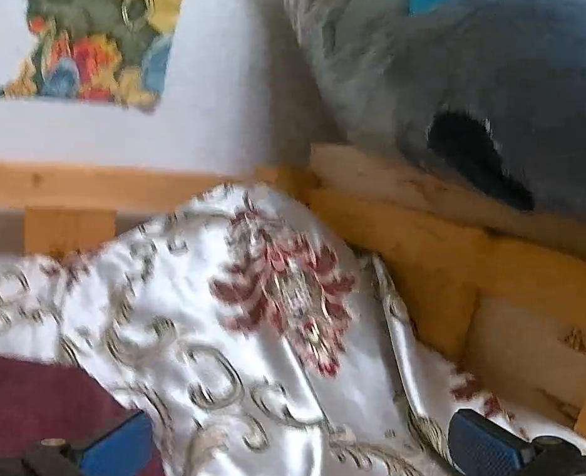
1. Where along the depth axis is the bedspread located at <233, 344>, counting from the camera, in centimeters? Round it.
37 cm
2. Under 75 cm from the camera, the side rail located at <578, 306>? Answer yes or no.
Yes
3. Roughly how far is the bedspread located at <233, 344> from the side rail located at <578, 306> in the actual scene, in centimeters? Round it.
28 cm
